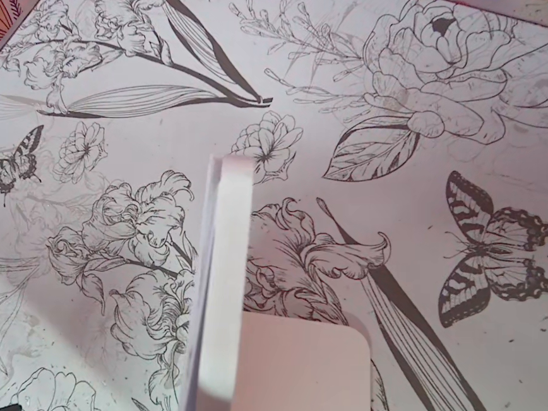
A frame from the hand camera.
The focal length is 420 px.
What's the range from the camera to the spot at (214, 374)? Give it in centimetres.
The camera is 8.7 cm from the spot at (214, 374).

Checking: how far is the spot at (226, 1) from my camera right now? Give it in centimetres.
That's 42.8 cm.

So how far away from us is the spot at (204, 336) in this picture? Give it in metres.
0.092 m from the camera.

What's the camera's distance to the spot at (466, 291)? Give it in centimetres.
That's 30.3 cm.

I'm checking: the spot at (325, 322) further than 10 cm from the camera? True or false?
true

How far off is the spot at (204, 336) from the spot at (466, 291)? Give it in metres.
I get 0.248 m.

